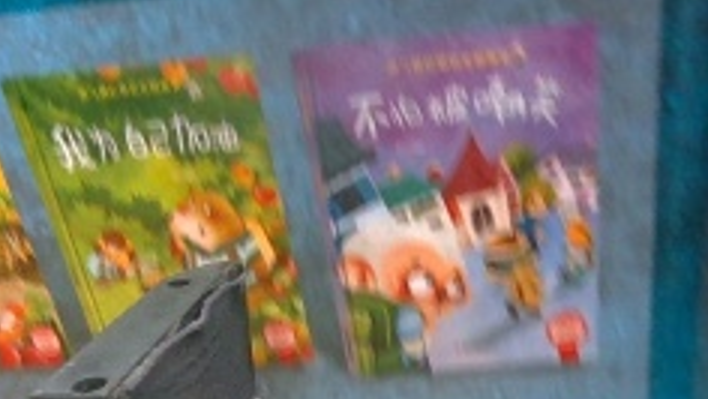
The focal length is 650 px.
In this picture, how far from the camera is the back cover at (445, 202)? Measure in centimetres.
About 9.4cm.
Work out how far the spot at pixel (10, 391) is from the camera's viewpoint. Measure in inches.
I'd estimate 5.2in.
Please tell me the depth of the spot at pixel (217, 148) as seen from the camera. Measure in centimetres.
Roughly 10.0cm.
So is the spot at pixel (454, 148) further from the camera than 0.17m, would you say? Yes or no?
No
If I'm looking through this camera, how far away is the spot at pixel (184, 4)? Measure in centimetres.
Depth: 9.7cm.
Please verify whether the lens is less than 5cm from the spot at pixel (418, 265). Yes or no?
No
